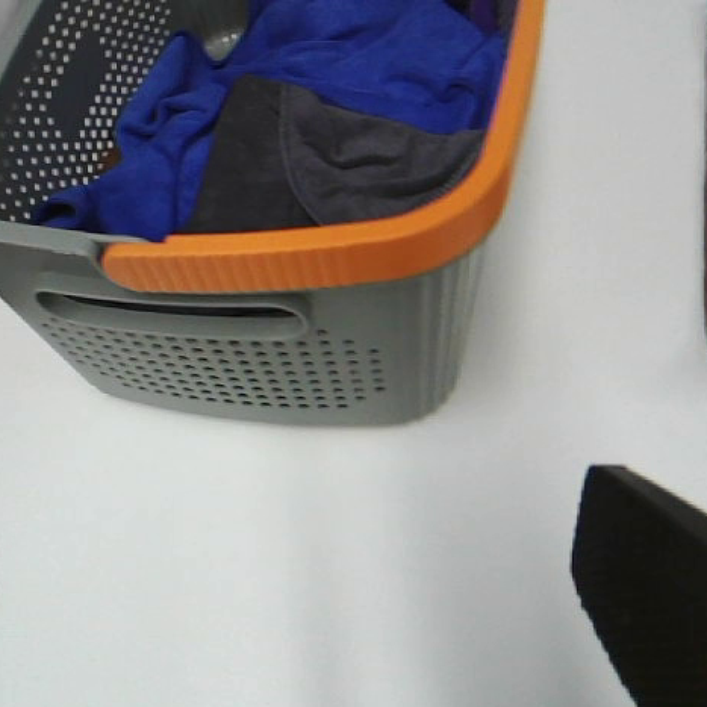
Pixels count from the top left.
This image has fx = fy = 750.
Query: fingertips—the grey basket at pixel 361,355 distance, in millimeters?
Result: 217mm
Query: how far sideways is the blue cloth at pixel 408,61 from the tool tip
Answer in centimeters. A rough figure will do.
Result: right: 9cm
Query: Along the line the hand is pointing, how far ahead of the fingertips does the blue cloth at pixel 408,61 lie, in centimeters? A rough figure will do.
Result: 41cm
